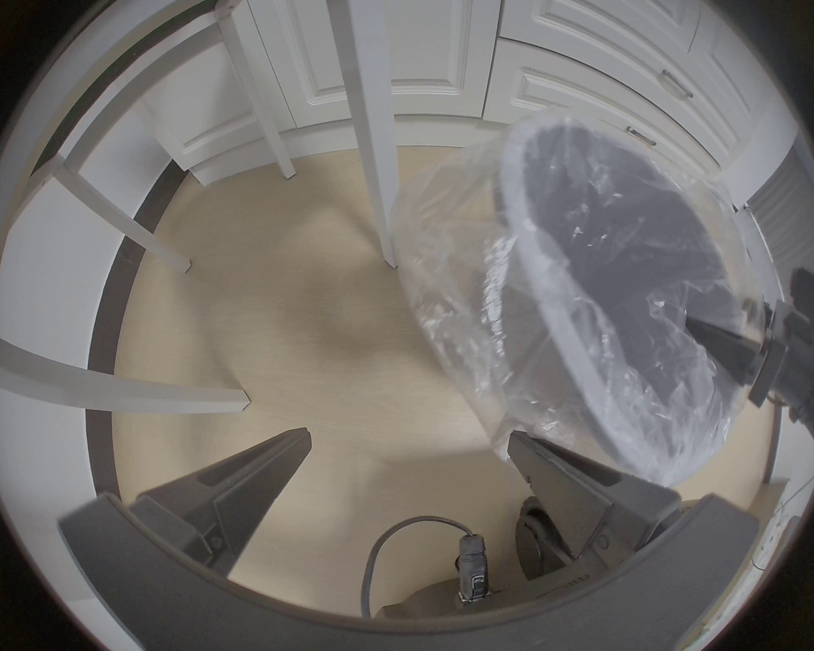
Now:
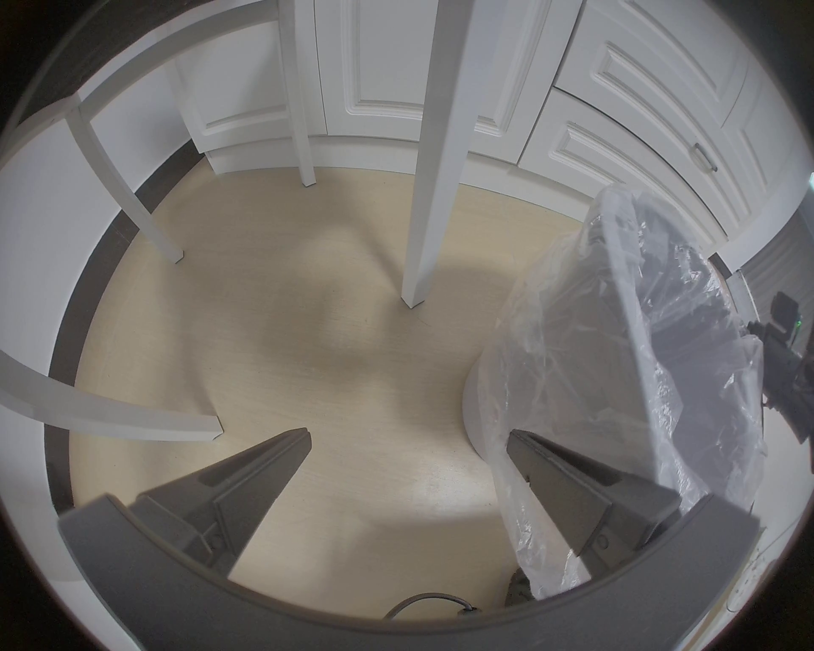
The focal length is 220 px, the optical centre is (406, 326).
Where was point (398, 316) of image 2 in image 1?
[385, 277]
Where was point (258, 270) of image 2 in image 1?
[259, 261]
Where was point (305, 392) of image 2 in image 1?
[313, 354]
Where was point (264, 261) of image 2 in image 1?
[262, 253]
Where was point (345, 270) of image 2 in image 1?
[333, 245]
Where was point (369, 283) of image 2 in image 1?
[356, 253]
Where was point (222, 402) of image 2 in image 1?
[246, 377]
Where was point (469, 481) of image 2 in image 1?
[466, 415]
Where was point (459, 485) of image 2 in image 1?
[458, 419]
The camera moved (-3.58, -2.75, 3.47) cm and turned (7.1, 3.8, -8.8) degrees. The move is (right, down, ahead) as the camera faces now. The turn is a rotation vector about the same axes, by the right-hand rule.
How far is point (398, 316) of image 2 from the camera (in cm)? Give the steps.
Same point in image 1: (385, 277)
Lens distortion: small
With the camera's turn undone = (385, 277) rotated by (-7.1, -3.8, 8.8) degrees = (376, 301)
Parallax in x = 376 − 398 = -22 px
Pixels from centre = 376 − 406 = -30 px
Depth = (focal length × move right − pixels from centre × move ahead) / parallax = (220 × (-3.58) − (-30) × 3.47) / (-22) = (-787.6 − (-104.1)) / (-22) = -683.5 / (-22) = 31.1 cm
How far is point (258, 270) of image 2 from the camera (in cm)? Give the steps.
Same point in image 1: (259, 261)
Lens distortion: too large to triangulate
Estimated depth ≈ 31.6 cm
